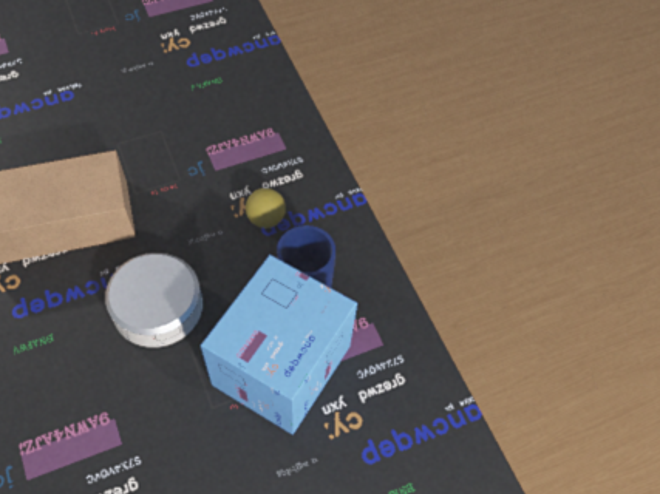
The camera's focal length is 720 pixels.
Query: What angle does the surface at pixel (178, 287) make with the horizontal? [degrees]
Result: 0
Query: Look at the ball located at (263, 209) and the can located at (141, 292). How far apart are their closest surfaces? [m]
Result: 0.081
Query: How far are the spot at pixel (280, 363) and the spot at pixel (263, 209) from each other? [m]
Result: 0.194
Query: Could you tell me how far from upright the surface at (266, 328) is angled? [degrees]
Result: 90
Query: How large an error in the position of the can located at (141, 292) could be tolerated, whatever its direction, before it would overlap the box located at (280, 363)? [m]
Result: 0.047
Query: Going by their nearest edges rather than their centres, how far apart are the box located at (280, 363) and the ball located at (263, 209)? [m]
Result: 0.077
